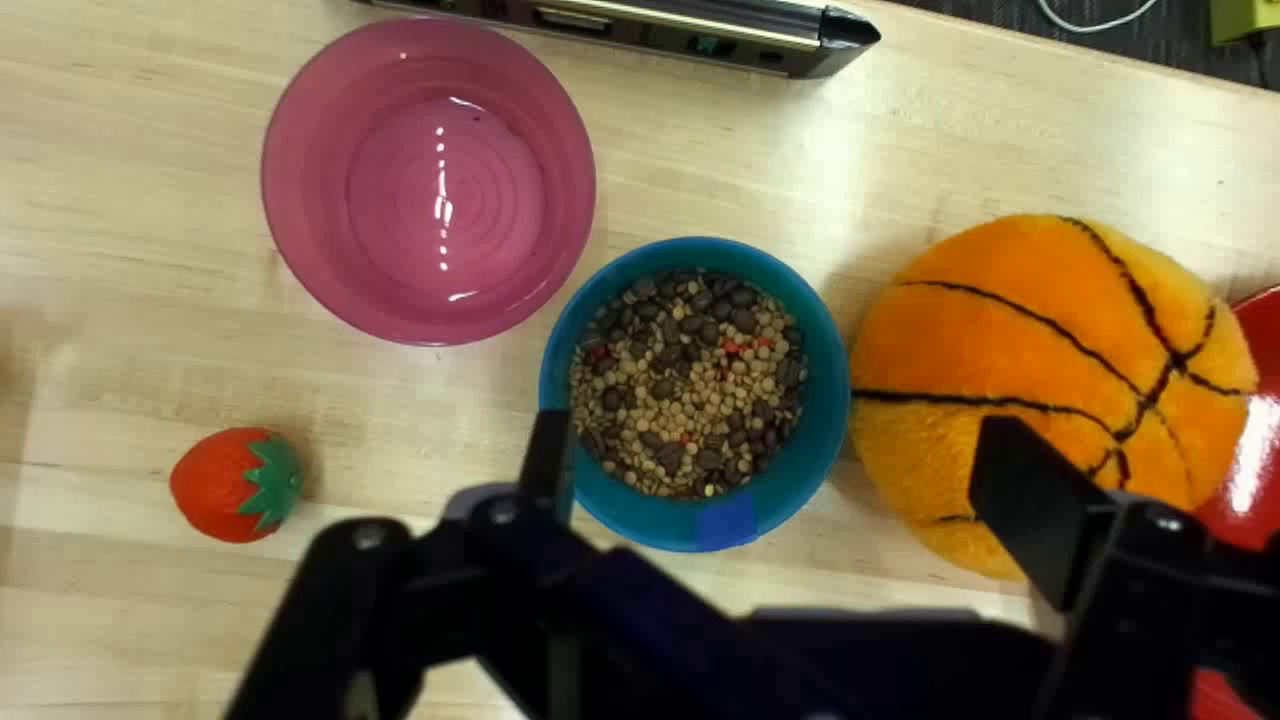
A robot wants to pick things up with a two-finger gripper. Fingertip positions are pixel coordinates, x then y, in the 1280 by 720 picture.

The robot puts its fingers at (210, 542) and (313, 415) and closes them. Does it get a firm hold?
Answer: Yes

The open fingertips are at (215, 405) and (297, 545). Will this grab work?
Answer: Yes

